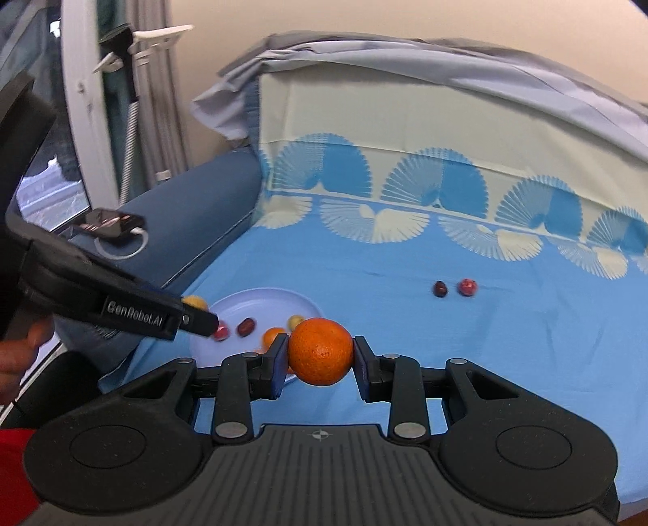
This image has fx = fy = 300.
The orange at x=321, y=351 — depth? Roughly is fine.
5 in
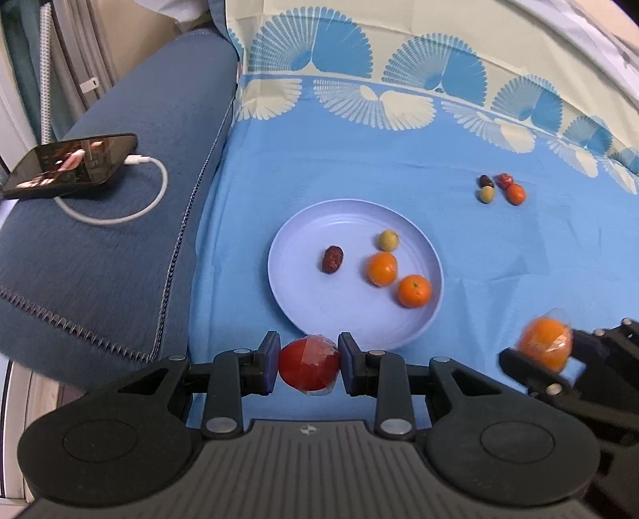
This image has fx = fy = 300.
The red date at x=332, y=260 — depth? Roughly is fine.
13 in
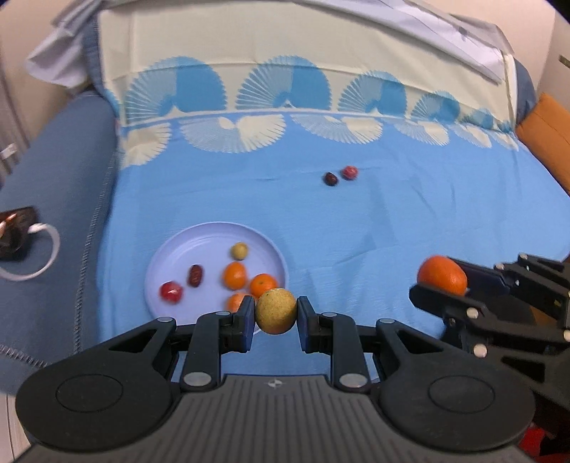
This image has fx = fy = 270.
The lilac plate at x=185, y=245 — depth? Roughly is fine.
16 in
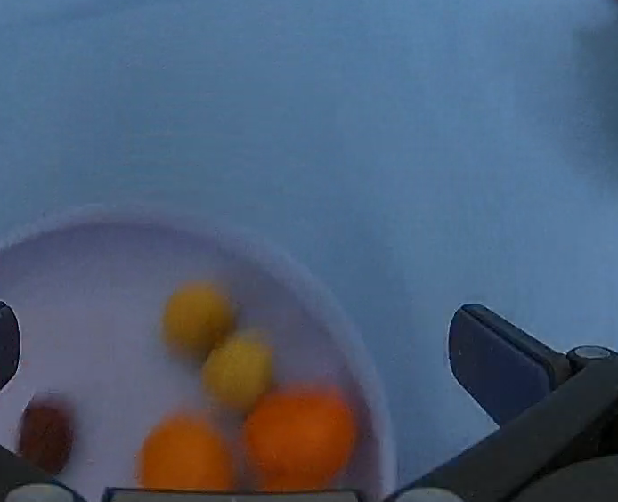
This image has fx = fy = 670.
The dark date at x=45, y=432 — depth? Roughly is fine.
9 in
